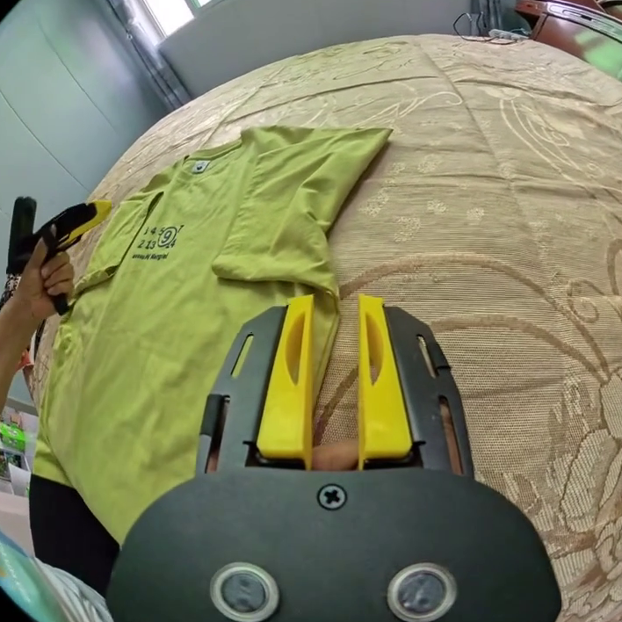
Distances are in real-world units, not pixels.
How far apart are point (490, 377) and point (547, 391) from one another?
0.158 ft

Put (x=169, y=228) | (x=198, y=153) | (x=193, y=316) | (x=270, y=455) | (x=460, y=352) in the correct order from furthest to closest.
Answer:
(x=198, y=153) > (x=169, y=228) > (x=193, y=316) > (x=460, y=352) > (x=270, y=455)

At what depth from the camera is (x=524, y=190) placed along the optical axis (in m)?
0.187

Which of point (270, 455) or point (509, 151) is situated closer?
point (270, 455)

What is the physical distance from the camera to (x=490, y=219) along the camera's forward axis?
18.6 cm

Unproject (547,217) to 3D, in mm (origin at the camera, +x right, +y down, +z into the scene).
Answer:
(239, -98, 165)

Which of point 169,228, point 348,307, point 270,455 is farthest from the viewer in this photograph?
point 169,228

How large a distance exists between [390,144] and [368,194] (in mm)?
114

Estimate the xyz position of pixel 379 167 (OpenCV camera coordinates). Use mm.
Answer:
(80, -177, 264)

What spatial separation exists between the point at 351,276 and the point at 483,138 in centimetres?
29.5

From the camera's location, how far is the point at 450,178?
0.223 metres

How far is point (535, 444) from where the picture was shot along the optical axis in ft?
0.345

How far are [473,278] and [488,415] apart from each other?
0.107 meters

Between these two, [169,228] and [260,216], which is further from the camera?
[169,228]

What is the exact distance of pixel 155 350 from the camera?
259mm

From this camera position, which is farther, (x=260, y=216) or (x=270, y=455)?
(x=260, y=216)

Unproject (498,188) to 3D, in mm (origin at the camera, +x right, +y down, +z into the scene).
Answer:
(202, -136, 198)

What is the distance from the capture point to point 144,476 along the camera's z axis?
188 millimetres

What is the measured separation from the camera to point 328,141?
0.302 metres

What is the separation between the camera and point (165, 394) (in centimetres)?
22.6

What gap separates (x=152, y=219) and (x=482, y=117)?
0.610 metres

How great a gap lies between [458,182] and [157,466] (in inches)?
17.11

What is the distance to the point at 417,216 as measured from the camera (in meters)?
0.214
